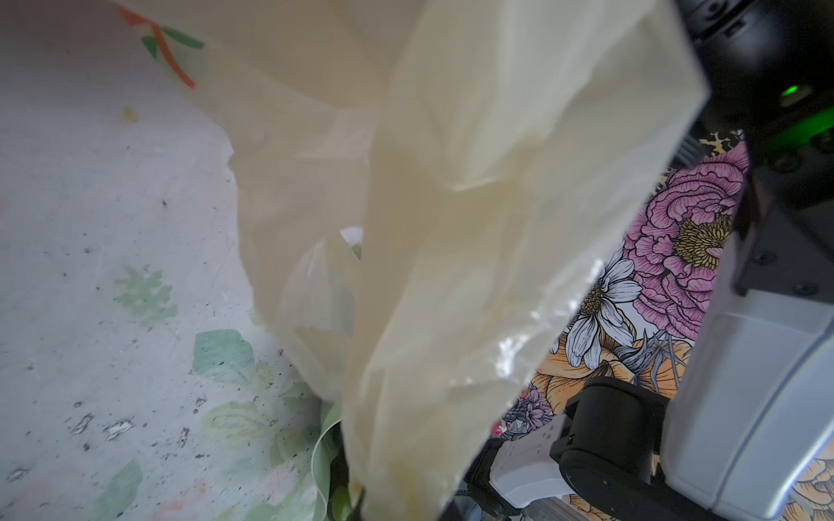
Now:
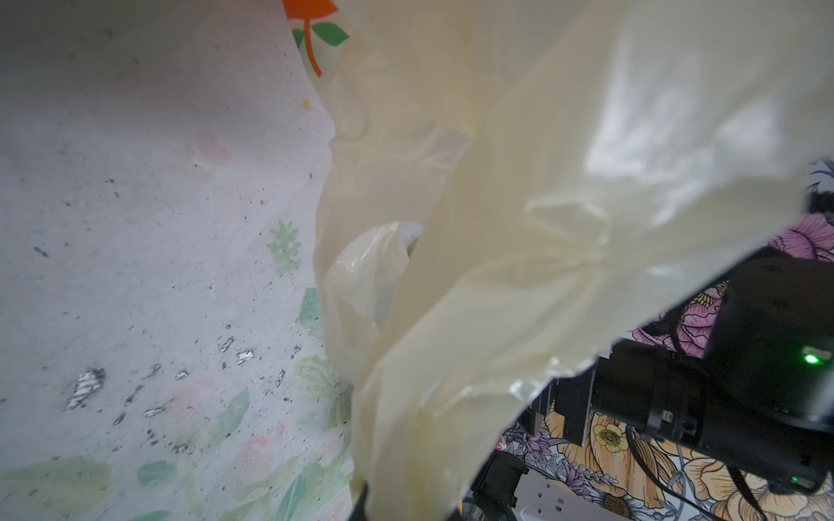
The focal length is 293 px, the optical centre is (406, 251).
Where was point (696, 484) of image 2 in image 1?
hidden
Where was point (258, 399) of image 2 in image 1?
[155, 467]
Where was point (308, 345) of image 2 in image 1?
[217, 394]
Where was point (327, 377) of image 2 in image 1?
[256, 419]
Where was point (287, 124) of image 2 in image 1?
[102, 145]
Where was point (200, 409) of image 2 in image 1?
[63, 501]
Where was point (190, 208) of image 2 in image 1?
out of view
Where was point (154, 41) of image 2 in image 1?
out of view
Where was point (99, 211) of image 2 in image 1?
out of view
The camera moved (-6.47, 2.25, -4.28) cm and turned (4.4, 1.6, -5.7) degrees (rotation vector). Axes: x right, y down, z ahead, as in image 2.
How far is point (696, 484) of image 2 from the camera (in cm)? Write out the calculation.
In image 1: hidden, so can't triangulate
Depth ≈ 58.9 cm
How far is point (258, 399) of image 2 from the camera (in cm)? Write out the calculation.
In image 1: (155, 467)
Lens distortion: small, but non-square pixels can throw off triangulation
Depth ≈ 20.7 cm
